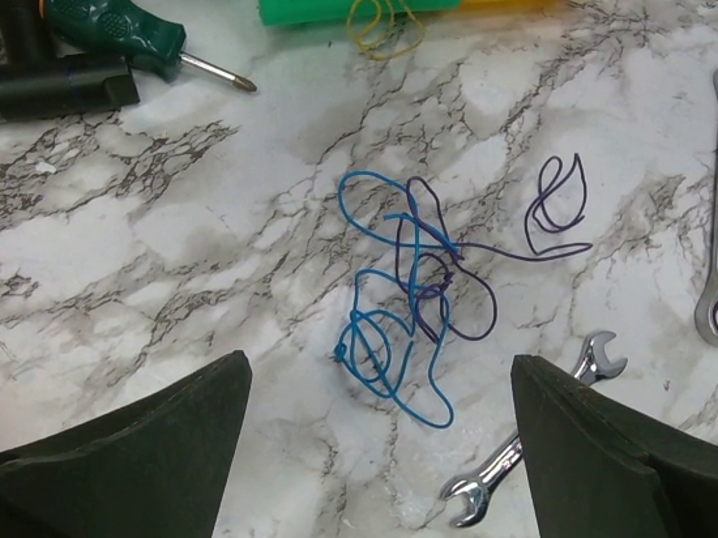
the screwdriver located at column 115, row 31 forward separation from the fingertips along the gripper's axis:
16.9 cm
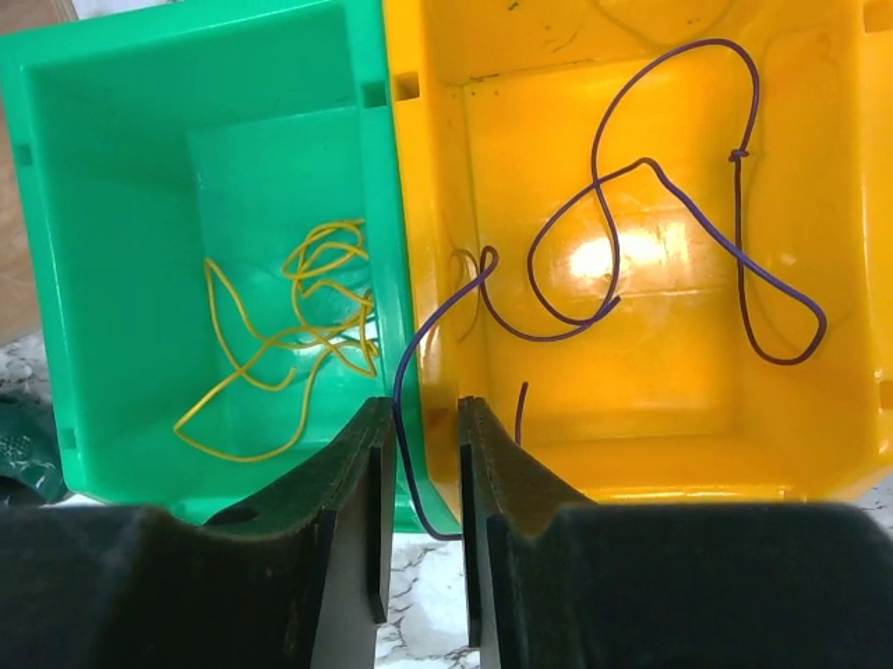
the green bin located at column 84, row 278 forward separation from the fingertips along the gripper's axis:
5.2 cm
